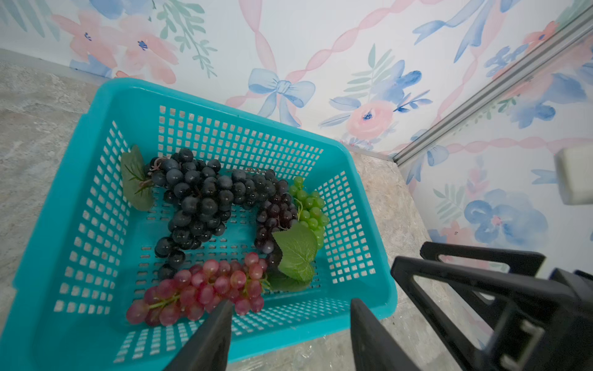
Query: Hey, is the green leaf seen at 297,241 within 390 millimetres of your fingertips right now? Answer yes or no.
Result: Yes
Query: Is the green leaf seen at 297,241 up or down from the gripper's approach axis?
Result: Down
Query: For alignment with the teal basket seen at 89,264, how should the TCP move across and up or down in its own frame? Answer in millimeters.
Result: Left 170 millimetres / down 43 millimetres
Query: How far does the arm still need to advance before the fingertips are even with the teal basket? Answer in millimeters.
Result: 66 millimetres
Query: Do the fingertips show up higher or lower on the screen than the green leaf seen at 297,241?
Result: Lower
